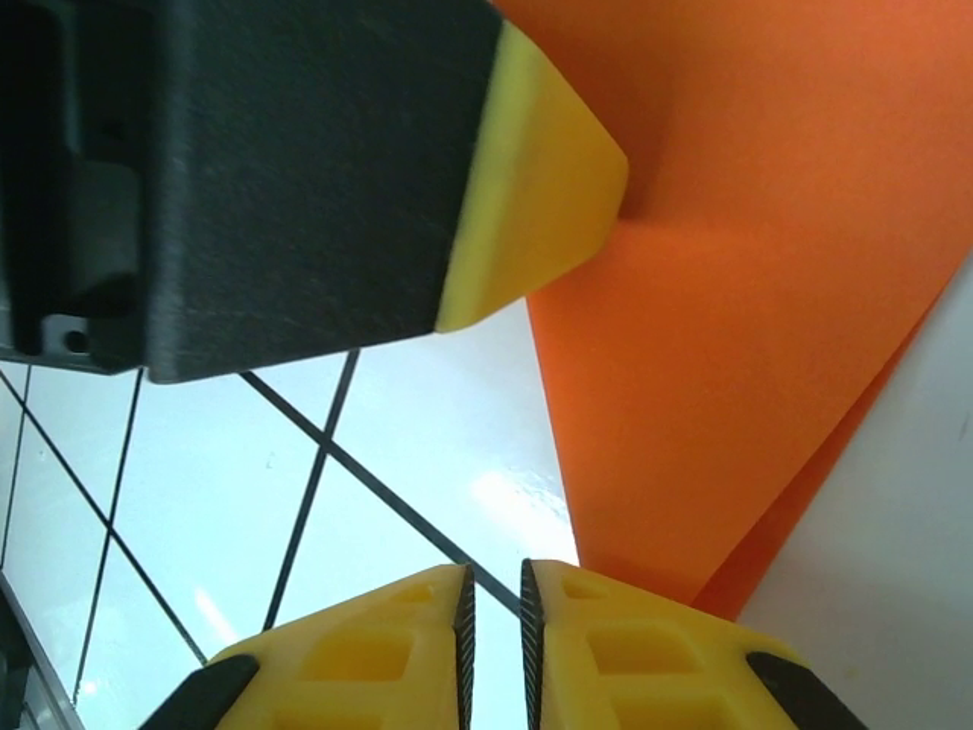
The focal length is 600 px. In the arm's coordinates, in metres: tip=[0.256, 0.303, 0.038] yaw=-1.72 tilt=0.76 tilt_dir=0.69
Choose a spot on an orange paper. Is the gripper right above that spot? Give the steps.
Orange paper: at (795, 137)
Going straight down, the gripper lands at: (579, 551)
Gap right in the picture ≈ 0.039 m
Gap up in the picture ≈ 0.069 m
Picture right, in the arm's axes = (cos(yaw), sin(yaw)) = (cos(-1.72), sin(-1.72)) = (-0.149, -0.989)
Picture up, in the arm's axes = (-sin(yaw), cos(yaw)) = (0.989, -0.149)
Move = gap right · picture right + gap up · picture up = 0.039 · (-0.149, -0.989) + 0.069 · (0.989, -0.149) = (0.062, -0.049) m
New position = tip + move = (0.256, 0.303) + (0.062, -0.049) = (0.318, 0.254) m
Distance to move = √(0.062² + (-0.049)²) = 0.079 m
Lined up (within 0.02 m)? 0.079 ≥ 0.02, so no
